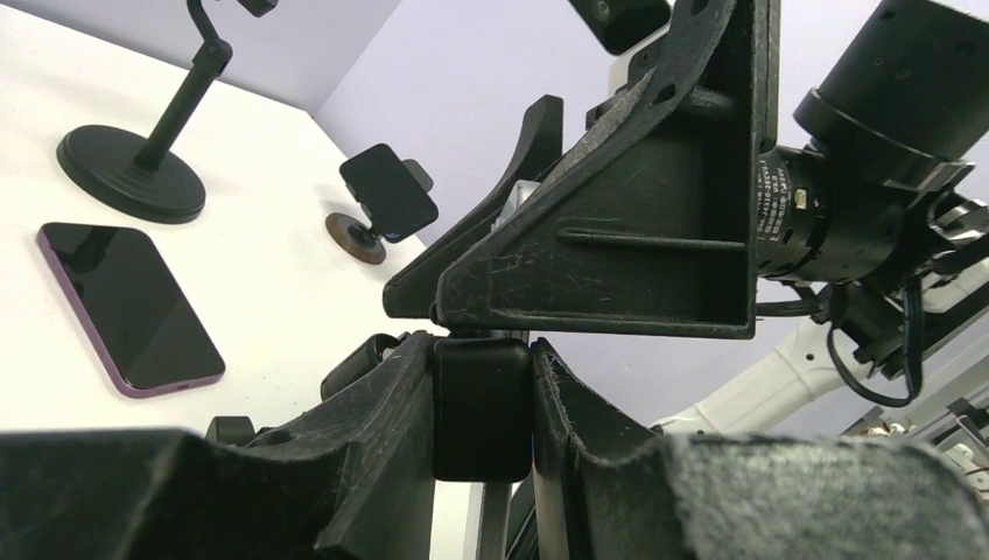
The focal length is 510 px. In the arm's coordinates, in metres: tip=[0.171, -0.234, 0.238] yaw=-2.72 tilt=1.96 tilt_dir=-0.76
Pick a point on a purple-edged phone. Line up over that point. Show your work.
Purple-edged phone: at (142, 326)
Going straight down, the gripper lands at: (485, 341)
Gap right in the picture ≈ -0.128 m
Gap up in the picture ≈ 0.172 m
Picture right, in the arm's axes = (cos(yaw), sin(yaw)) = (cos(-2.72), sin(-2.72)) = (-0.912, -0.409)
Picture up, in the arm's axes = (-sin(yaw), cos(yaw)) = (0.409, -0.912)
Move = gap right · picture right + gap up · picture up = -0.128 · (-0.912, -0.409) + 0.172 · (0.409, -0.912) = (0.187, -0.105) m
New position = tip + move = (0.171, -0.234) + (0.187, -0.105) = (0.358, -0.339) m
Length of the move = √(0.187² + (-0.105)²) = 0.214 m
Lined up to begin with (within 0.02 m)? 0.214 ≥ 0.02, so no
